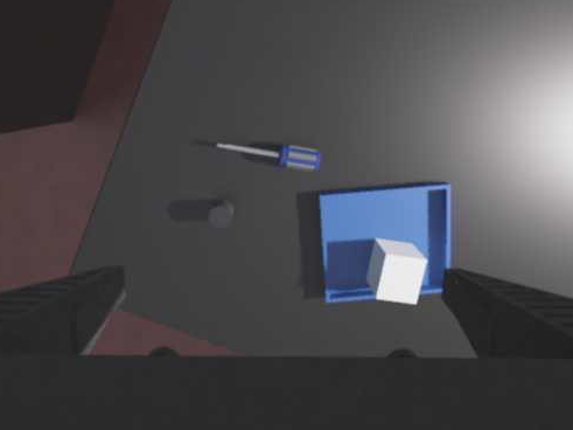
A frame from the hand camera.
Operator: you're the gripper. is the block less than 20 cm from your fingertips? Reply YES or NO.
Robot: NO
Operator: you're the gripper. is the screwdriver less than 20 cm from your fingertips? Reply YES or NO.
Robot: NO
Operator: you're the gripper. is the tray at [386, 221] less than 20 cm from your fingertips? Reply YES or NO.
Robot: NO
